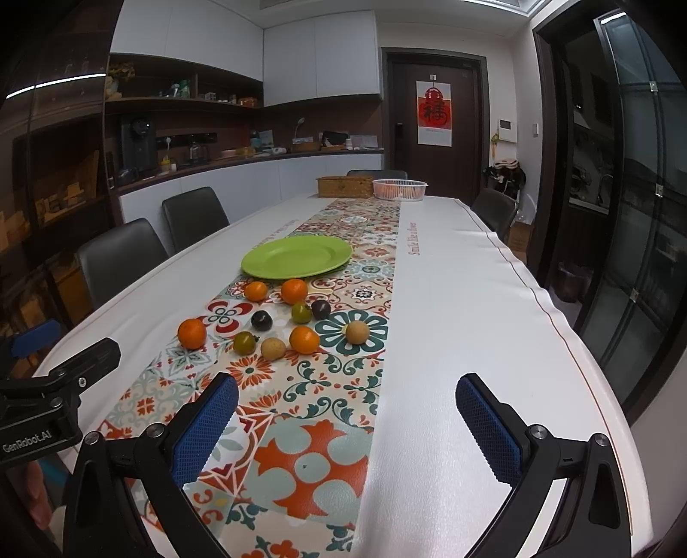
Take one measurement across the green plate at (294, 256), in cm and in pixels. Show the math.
Actual size ≈ 22.1 cm
Edge pixels: (241, 264), (352, 250)
Apparent size = √((352 − 241)² + (264 − 250)²) = 112 px
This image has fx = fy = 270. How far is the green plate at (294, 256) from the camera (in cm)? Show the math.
Depth = focal length × actual size ÷ apparent size = 270 × 22.1 ÷ 112 = 53.3 cm
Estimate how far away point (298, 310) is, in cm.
33.6
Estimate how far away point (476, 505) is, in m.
0.134
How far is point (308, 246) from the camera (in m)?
0.581
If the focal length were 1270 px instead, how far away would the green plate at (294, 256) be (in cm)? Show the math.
Depth = focal length × actual size ÷ apparent size = 1270 × 22.1 ÷ 112 = 250.6 cm
